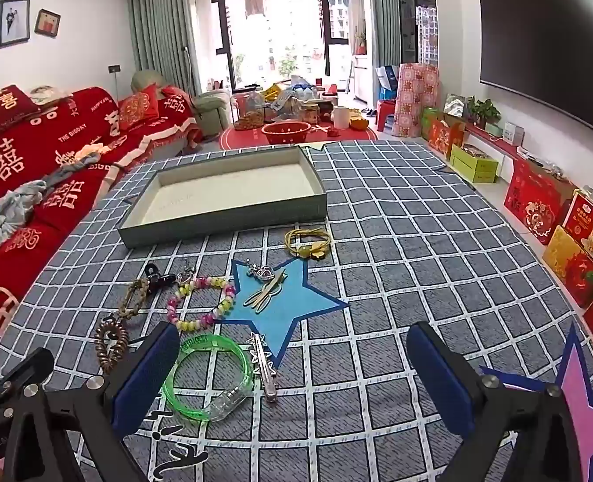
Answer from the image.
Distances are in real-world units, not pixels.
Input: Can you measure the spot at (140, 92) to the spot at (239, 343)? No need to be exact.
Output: 246 cm
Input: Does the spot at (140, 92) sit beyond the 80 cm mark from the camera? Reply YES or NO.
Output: YES
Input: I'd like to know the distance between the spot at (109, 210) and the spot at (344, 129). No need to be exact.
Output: 100 cm
